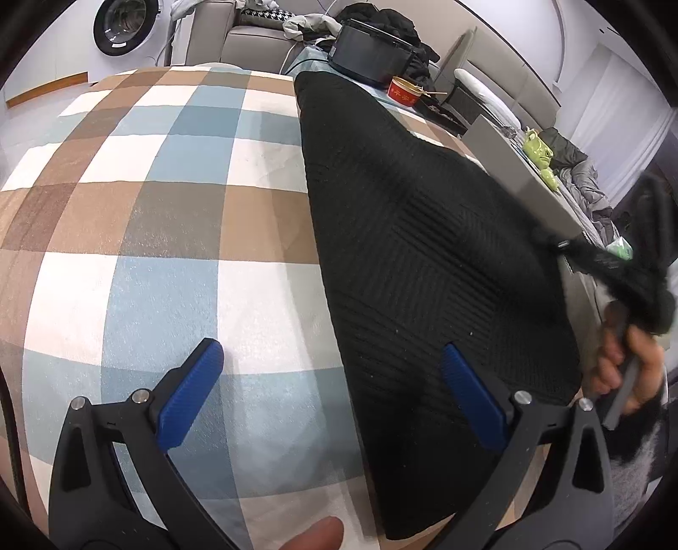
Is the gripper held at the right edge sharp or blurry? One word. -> Blurry
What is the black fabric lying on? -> A checked tablecloth
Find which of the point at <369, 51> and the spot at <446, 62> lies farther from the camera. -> spot at <446, 62>
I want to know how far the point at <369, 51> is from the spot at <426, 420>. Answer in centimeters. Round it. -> 92
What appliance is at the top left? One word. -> Washer
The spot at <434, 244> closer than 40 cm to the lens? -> yep
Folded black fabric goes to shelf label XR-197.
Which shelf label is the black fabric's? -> XR-197
